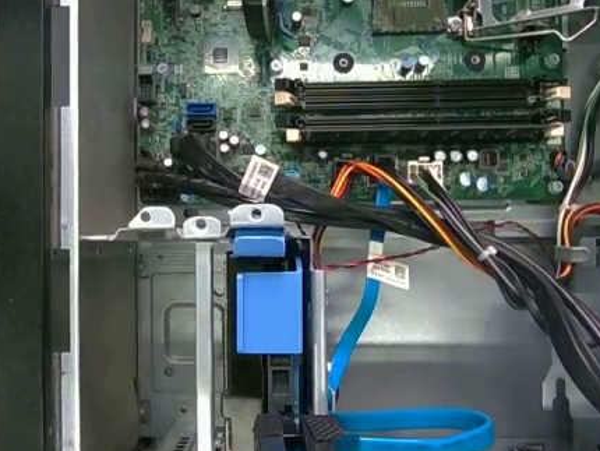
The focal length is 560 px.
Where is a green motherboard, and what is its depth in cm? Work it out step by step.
Pixel: (371, 10)
Edge pixels: (140, 43), (561, 43)
Span in pixels = 561 - 140 = 421 px
Real span ≈ 24.4 cm
Distance = focal length * real span / span in pixels = 560 * 24.4 / 421 = 32.5 cm
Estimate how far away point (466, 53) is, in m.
0.317
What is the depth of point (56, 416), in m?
0.171
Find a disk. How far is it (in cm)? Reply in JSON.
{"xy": [268, 303], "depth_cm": 17.9}
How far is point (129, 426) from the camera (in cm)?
29.4
